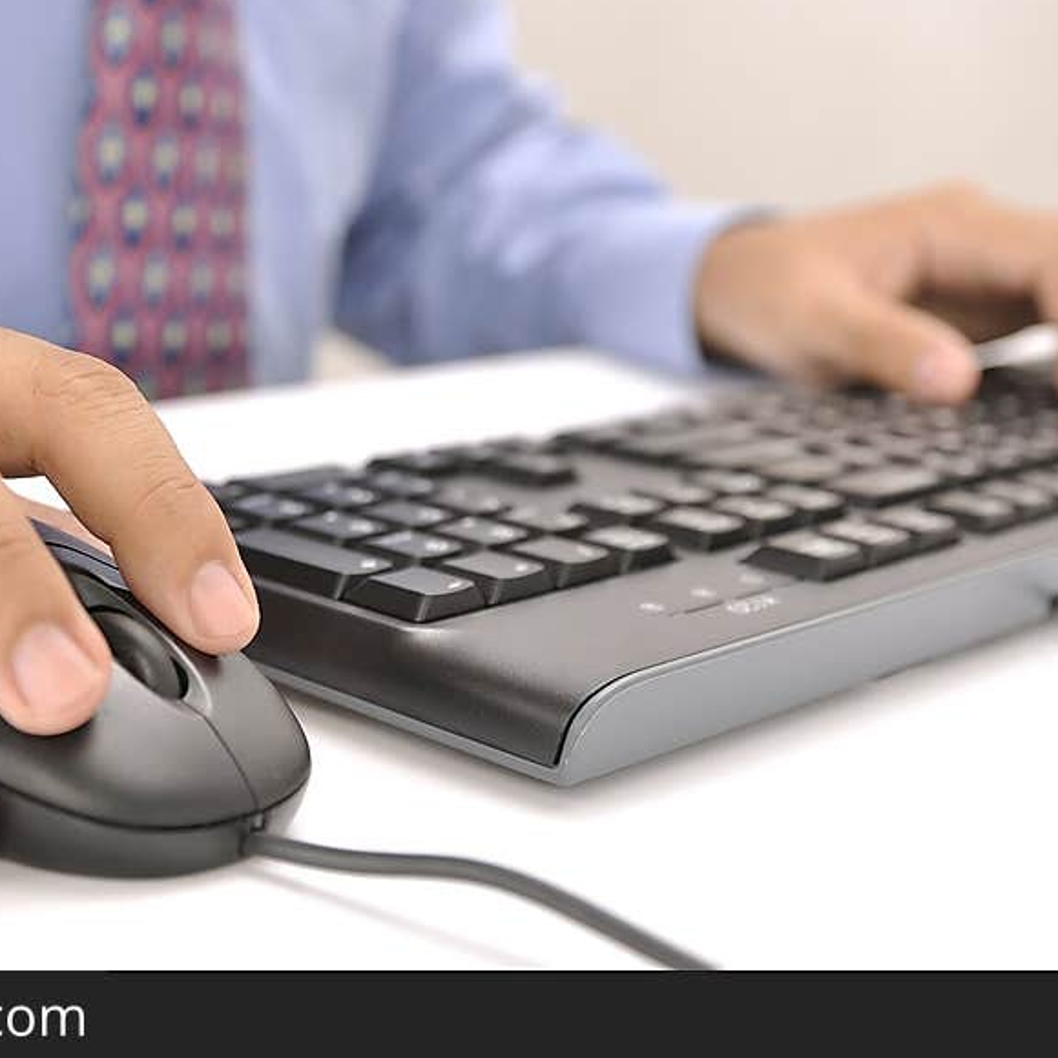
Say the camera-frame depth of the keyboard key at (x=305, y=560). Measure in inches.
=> 18.0
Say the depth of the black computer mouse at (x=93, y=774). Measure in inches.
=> 14.5
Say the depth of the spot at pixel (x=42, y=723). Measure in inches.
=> 14.4
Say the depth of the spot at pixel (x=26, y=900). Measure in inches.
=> 14.4
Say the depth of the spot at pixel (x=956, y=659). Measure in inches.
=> 19.1
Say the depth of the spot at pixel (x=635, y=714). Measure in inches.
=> 16.1
